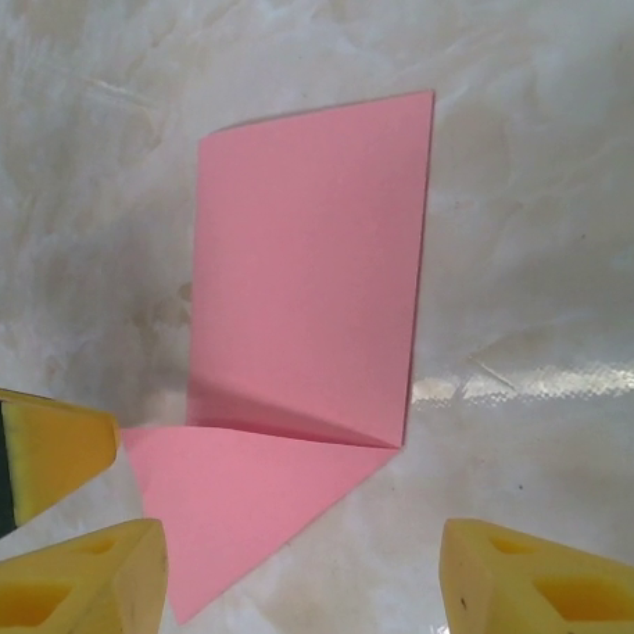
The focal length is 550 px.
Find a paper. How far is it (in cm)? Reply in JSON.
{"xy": [311, 197], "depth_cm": 17.3}
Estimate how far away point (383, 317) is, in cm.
15.4
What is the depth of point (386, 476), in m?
0.153
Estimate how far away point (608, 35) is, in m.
0.117
